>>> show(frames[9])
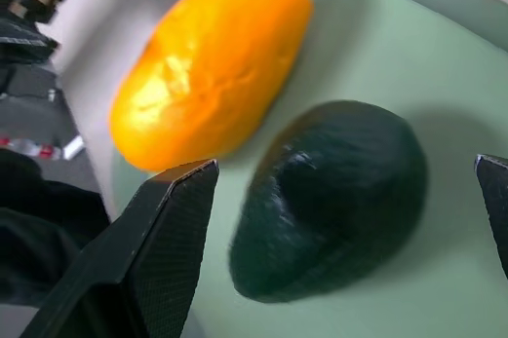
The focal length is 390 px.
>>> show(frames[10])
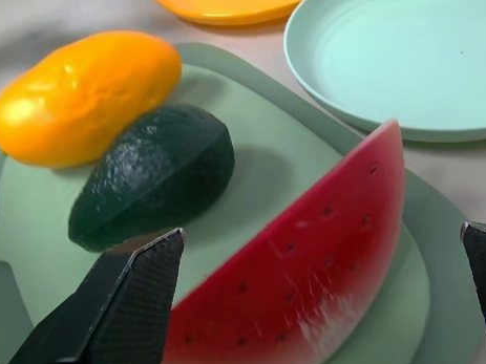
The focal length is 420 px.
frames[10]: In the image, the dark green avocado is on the left.
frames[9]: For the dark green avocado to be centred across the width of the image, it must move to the left.
